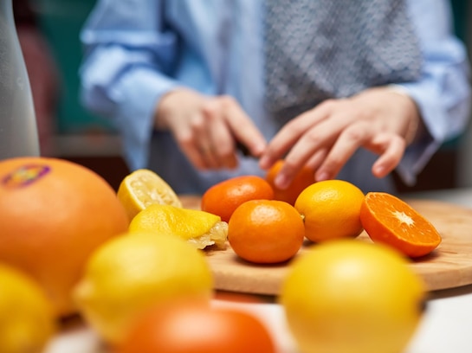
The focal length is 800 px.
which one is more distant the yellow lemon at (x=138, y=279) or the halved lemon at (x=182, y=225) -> The halved lemon.
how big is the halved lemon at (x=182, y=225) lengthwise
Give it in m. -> About 0.072 metres.
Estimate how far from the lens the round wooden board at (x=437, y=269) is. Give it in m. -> About 0.568 metres.
